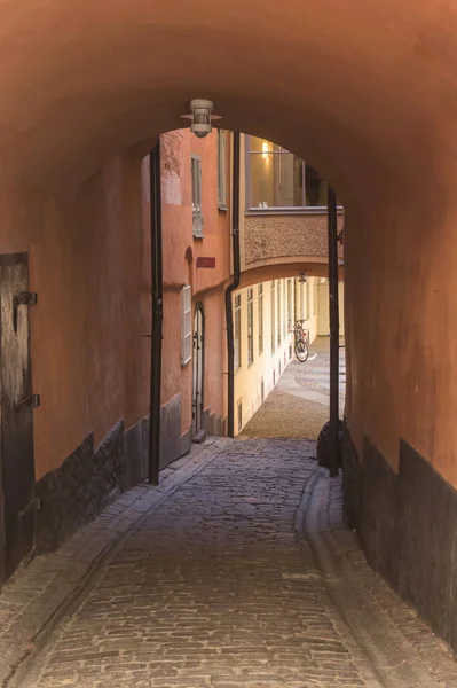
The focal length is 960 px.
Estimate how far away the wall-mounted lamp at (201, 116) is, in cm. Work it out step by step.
Edge pixels: (190, 101), (211, 131)
Actual size ≈ 25.4 cm
Apparent size = √((211 − 190)² + (131 − 101)²) = 37 px
Depth = focal length × actual size / apparent size = 960 × 25.4 / 37 = 659.0 cm
